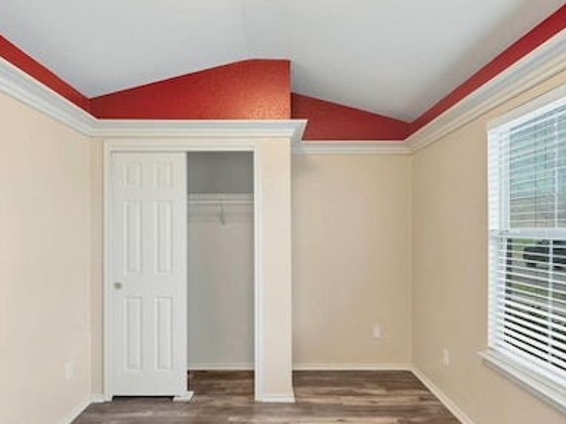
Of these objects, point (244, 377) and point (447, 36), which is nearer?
point (447, 36)

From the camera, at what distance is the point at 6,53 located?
2398 millimetres

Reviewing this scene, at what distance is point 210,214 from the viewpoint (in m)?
4.27

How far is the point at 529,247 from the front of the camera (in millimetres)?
2405

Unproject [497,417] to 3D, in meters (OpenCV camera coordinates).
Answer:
(1.28, 1.24, 2.49)

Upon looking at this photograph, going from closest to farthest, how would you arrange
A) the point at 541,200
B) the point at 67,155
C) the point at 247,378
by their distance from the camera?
the point at 541,200, the point at 67,155, the point at 247,378

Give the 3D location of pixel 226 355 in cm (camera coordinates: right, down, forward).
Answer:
(-57, 146, 419)

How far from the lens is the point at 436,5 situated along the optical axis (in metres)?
2.34

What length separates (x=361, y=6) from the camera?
2514 mm

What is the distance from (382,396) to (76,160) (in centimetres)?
306

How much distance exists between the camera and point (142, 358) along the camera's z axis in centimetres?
338

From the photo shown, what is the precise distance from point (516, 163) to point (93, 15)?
2.56 meters

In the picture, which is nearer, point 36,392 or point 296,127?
point 36,392

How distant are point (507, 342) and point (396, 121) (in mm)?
2410

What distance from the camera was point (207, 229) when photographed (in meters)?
4.27

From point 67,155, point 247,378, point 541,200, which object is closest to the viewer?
point 541,200

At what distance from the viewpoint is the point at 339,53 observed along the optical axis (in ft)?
10.4

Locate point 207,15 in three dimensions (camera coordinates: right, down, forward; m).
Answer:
(-0.47, -1.20, 2.73)

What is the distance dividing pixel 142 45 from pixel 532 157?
2482mm

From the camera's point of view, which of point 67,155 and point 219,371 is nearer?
point 67,155

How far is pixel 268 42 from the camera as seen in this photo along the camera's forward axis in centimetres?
318

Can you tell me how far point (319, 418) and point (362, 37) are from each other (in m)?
2.63

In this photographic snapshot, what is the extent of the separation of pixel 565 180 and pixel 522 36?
2.77 ft
